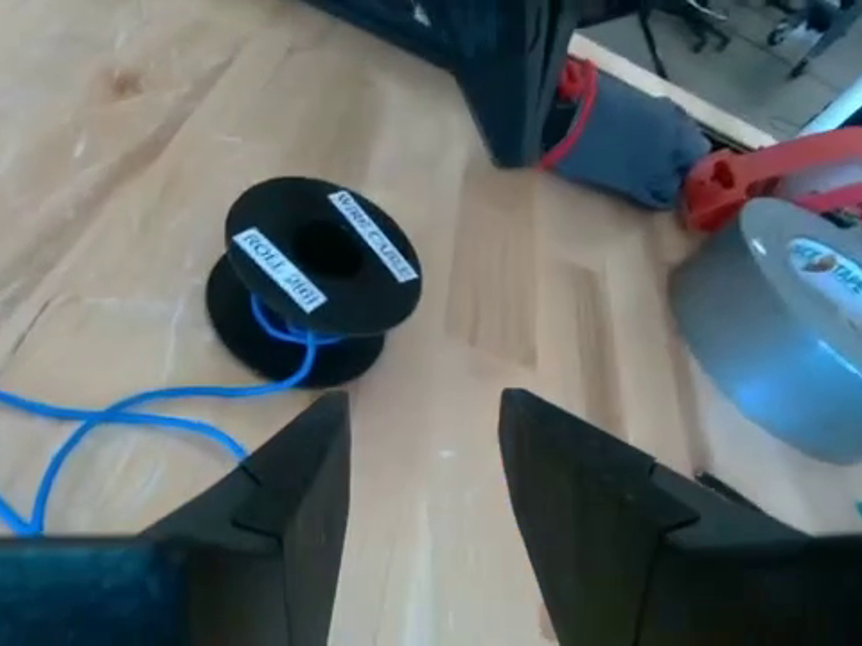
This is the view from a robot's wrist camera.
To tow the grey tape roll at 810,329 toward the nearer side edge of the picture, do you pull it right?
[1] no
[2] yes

[2]

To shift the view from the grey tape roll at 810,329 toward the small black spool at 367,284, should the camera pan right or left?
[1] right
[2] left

[2]

